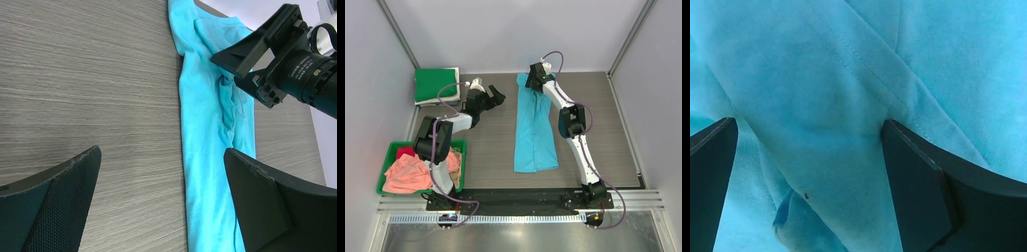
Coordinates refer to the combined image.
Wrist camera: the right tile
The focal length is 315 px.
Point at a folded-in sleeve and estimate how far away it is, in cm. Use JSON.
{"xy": [819, 50], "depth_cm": 14.3}
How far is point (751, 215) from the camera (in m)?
0.160
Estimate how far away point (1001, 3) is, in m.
0.132
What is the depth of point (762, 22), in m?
0.146
